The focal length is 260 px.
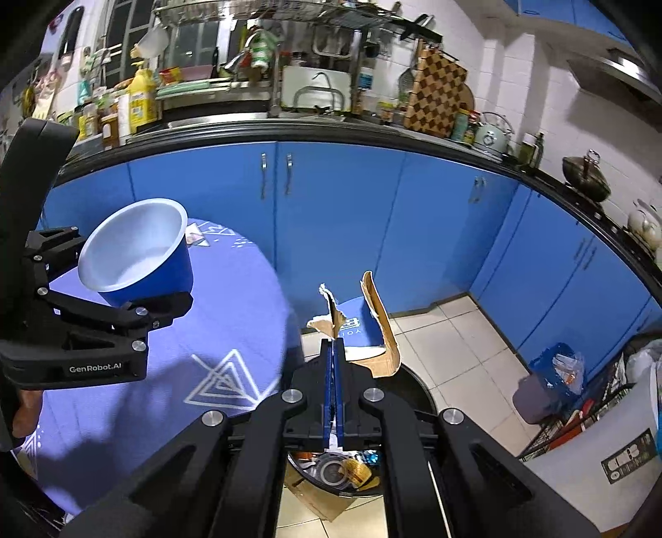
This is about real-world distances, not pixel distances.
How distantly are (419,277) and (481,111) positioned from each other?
1.130 metres

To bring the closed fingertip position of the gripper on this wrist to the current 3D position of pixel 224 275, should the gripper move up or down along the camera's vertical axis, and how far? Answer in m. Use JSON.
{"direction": "up", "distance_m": 0.044}

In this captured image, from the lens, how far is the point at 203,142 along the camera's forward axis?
454 millimetres

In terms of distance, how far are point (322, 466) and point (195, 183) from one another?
2.177 feet

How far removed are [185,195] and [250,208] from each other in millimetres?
170

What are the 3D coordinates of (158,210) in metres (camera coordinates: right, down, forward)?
(-0.123, -0.050, 0.146)

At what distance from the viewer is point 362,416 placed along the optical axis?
7.2 centimetres

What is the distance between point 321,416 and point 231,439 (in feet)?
0.097

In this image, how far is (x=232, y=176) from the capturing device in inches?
20.79

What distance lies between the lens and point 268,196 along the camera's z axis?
597 millimetres

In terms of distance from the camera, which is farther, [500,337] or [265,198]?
[500,337]

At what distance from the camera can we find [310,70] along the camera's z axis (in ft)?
2.444

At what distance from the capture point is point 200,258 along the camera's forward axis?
1.250 feet

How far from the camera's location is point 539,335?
864 mm

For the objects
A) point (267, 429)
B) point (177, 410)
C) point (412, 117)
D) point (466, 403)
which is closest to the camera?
point (267, 429)

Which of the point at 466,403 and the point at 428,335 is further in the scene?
the point at 428,335

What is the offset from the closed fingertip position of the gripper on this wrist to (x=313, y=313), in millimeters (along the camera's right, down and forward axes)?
(-68, 88, 828)

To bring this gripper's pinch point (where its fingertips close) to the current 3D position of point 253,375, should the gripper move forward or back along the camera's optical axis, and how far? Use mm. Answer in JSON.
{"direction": "forward", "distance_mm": 113}

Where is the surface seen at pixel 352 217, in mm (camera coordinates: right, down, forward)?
(64, -185, 733)

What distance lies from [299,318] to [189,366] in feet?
2.339

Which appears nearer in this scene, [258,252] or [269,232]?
[258,252]

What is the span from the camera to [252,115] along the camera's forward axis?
81.4 cm

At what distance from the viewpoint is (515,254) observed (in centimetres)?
97.5

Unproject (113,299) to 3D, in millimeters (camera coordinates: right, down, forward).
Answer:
(-112, 10, 95)

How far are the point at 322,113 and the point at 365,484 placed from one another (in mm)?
989

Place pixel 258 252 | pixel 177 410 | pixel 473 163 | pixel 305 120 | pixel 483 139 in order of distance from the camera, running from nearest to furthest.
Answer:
pixel 177 410 → pixel 258 252 → pixel 305 120 → pixel 473 163 → pixel 483 139

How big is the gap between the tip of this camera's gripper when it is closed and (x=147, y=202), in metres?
0.163
